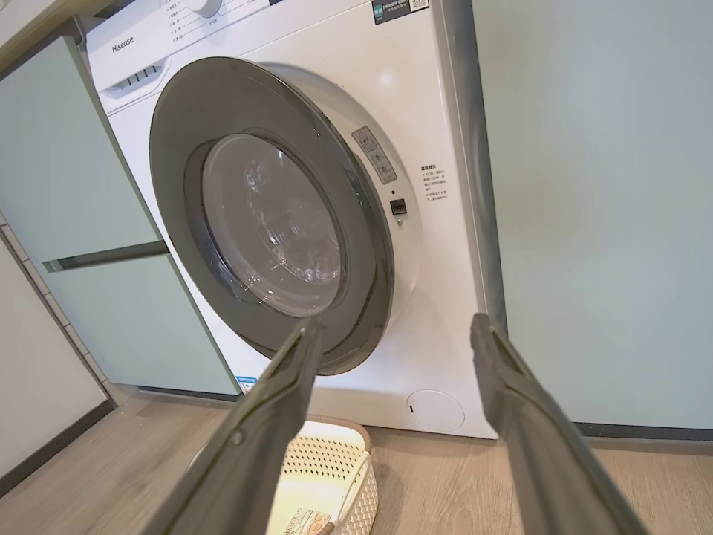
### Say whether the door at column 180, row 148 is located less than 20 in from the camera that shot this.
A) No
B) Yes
A) No

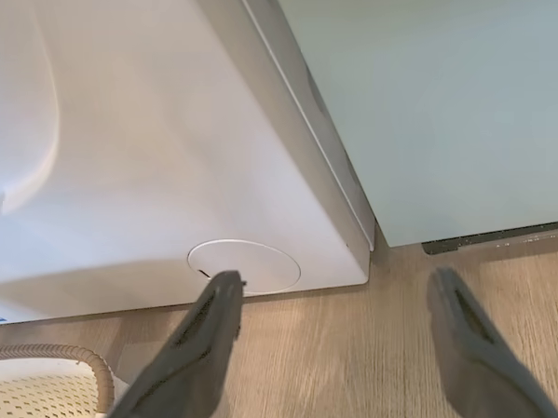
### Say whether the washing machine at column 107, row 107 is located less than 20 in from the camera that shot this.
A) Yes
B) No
A) Yes

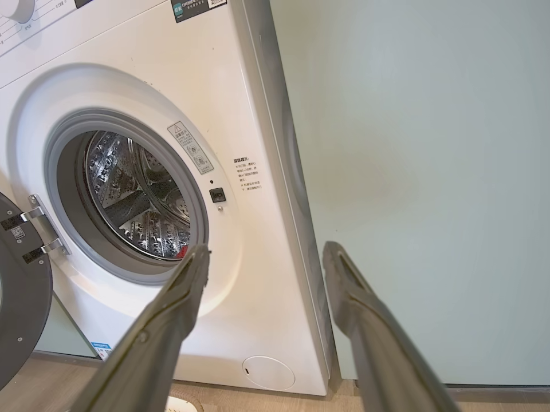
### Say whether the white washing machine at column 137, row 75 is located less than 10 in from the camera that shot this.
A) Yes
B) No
B) No

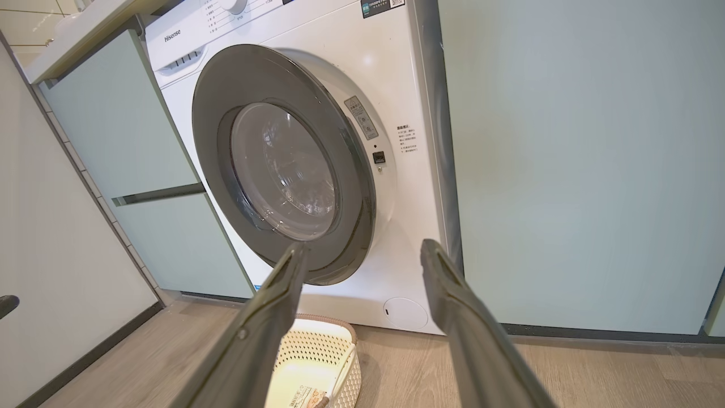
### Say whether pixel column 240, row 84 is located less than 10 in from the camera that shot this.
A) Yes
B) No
B) No

